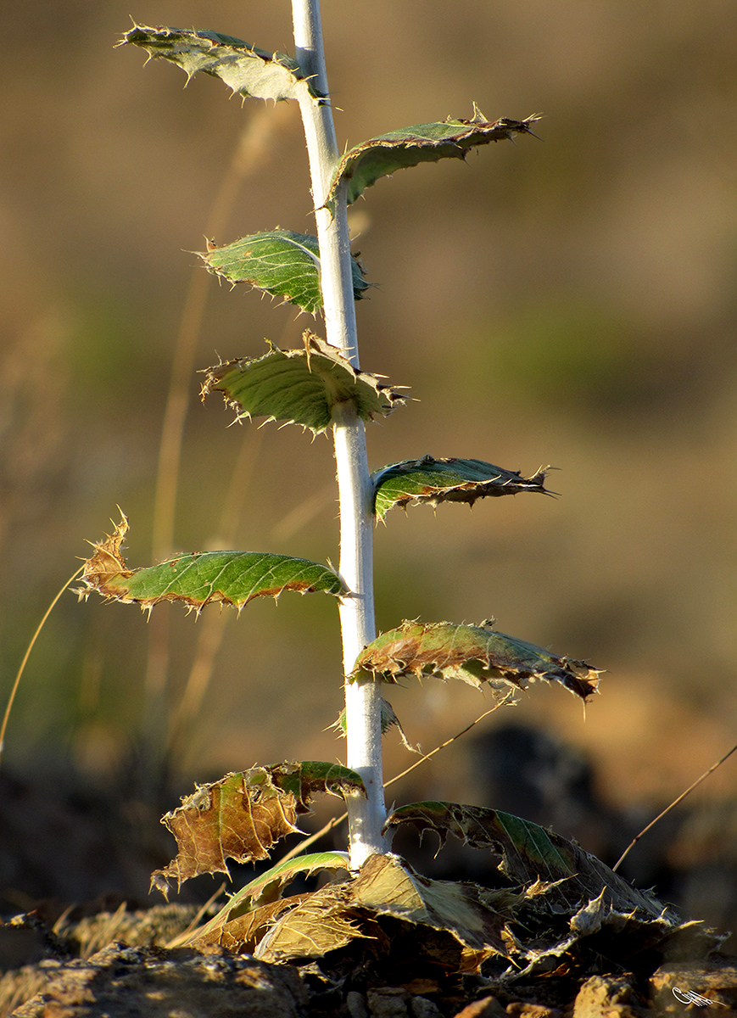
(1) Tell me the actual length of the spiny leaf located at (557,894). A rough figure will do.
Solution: Along its longest axis, the spiny leaf located at (557,894) measures 8 cm.
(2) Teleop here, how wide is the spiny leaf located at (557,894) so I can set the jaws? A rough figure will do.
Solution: The estimated width of the spiny leaf located at (557,894) is 4 cm.
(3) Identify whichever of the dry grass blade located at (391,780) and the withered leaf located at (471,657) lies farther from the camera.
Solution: Comparing the withered leaf located at (471,657) and the dry grass blade located at (391,780), the more distant object is the dry grass blade.
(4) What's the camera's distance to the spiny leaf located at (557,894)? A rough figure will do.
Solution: The estimated depth of the spiny leaf located at (557,894) from the camera is 30 cm.
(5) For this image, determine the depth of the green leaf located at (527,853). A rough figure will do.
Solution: In camera coordinates, the green leaf located at (527,853) has a depth of 31 cm.
